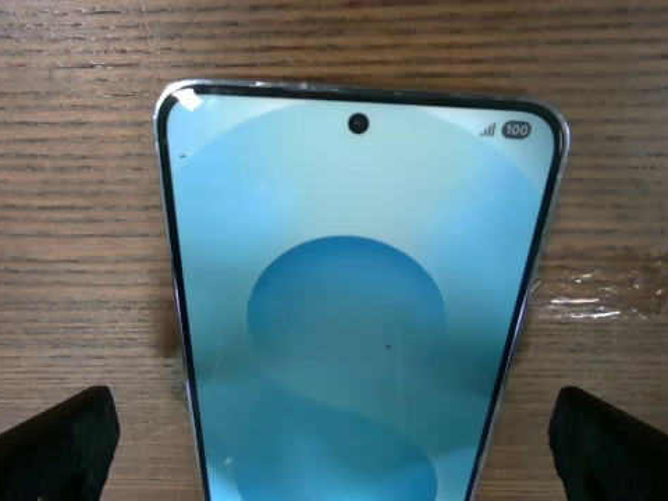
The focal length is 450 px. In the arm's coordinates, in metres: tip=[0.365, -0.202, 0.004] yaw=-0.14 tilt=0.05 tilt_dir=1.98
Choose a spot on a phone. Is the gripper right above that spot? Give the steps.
Phone: pixel (359, 306)
Going straight down, the gripper lands at: (335, 391)
Offset right in the picture ~ 0.005 m
Offset up in the picture ~ 0.022 m
Picture right, in the arm's axes = (cos(yaw), sin(yaw)) = (cos(-0.14), sin(-0.14)) = (0.990, -0.140)
Picture up, in the arm's axes = (-sin(yaw), cos(yaw)) = (0.140, 0.990)
Move = offset right * picture right + offset up * picture up = 0.005 * (0.990, -0.140) + 0.022 * (0.140, 0.990) = (0.008, 0.021) m
Goal = tip + move = (0.365, -0.202) + (0.008, 0.021) = (0.373, -0.181) m
Distance to move = sqrt(0.008**2 + 0.021**2) = 0.022 m
Lined up (within 0.02 m)? 0.022 >= 0.02, so no
